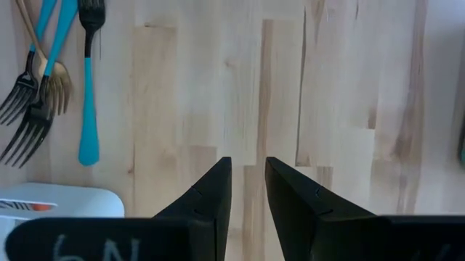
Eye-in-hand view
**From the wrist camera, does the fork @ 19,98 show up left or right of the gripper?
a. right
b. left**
b

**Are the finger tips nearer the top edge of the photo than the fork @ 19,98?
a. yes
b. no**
b

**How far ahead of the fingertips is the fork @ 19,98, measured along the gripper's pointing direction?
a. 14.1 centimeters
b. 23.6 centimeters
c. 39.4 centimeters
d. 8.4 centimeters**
a

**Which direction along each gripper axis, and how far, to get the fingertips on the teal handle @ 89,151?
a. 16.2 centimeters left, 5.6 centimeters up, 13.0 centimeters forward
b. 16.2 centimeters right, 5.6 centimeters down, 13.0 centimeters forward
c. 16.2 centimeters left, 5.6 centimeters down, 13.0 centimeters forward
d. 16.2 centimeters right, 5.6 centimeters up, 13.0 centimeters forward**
c

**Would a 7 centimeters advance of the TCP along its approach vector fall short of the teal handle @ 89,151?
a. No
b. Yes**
b

